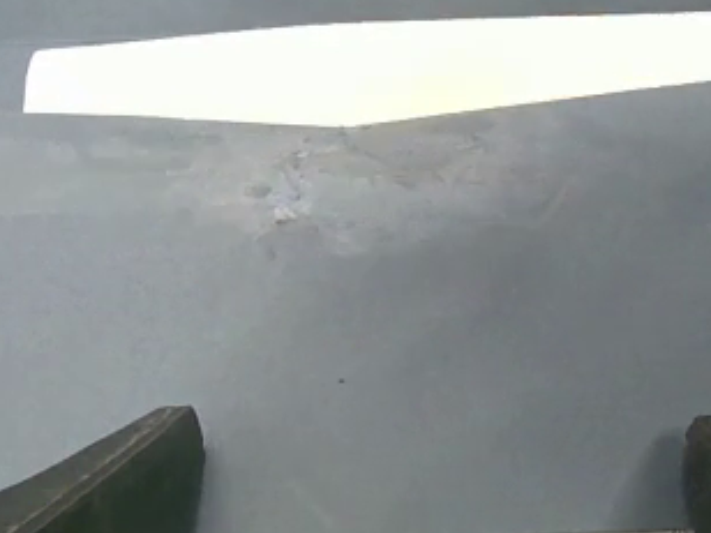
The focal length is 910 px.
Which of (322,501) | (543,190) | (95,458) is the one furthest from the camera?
(543,190)

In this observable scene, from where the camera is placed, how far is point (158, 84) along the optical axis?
0.194 metres

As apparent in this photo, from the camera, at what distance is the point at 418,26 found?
0.643 feet

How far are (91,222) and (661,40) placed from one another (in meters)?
0.122

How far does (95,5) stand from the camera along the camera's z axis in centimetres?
20.6

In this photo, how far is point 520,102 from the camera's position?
184mm

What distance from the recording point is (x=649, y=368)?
0.155m

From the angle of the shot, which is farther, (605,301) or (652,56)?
(652,56)

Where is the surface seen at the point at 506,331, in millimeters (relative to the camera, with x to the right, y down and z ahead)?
(27, 12, 161)

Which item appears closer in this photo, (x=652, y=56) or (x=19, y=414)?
(x=19, y=414)

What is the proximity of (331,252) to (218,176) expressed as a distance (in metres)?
0.029

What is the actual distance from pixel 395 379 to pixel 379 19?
0.083m

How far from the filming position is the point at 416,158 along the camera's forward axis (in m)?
0.179

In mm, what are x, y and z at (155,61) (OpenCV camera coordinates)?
(-41, -43, 197)

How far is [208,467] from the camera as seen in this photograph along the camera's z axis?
15.4cm

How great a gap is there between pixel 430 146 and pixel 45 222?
0.248 feet

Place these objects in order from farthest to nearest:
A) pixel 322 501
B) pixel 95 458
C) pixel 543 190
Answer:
pixel 543 190 > pixel 322 501 > pixel 95 458

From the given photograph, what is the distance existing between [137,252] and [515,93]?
0.081 m

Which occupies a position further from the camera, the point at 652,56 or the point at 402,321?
the point at 652,56

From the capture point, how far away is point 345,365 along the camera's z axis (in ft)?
0.526

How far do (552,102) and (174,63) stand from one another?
0.079 meters

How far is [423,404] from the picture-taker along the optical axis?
0.510ft

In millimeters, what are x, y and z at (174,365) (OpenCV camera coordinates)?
(-32, 18, 163)
